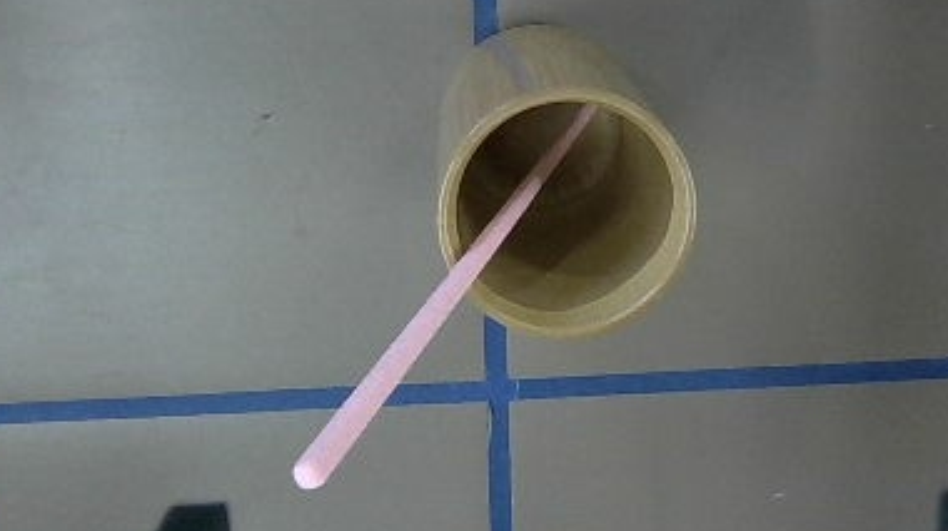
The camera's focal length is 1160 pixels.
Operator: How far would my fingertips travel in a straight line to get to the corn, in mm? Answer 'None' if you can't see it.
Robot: None
Operator: Do you have the tan cup in sight?
Robot: yes
